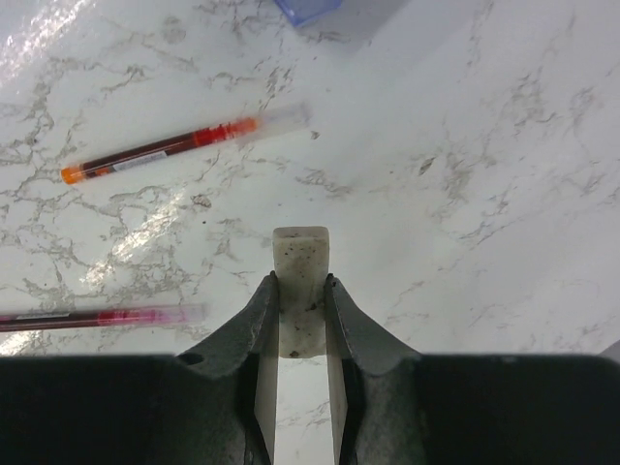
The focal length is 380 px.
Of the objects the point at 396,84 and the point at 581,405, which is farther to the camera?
the point at 396,84

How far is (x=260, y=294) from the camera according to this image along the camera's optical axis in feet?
0.40

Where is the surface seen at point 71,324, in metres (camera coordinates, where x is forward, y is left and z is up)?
(0.241, 0.152, -0.058)

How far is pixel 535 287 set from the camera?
318mm

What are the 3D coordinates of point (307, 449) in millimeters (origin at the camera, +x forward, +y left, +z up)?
(333, 1, -191)

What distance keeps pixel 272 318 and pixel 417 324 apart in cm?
21.8

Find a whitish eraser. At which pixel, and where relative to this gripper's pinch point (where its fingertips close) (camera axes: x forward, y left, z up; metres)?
(301,254), offset (-0.013, 0.000, 0.013)

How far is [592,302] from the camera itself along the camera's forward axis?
1.111 feet

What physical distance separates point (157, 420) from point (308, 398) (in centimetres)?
29.7

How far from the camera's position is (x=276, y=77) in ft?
0.72

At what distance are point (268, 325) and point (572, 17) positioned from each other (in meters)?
0.28

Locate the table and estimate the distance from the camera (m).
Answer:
(484, 194), 0.277 m

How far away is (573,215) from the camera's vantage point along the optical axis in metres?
0.30

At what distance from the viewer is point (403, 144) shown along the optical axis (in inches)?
9.87

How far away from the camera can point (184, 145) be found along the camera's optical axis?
0.22 m

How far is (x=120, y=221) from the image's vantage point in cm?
23.2

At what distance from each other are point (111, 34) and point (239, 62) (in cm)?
6.7

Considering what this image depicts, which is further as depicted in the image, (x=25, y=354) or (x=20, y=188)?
(x=25, y=354)

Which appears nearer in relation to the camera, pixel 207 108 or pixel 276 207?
pixel 207 108
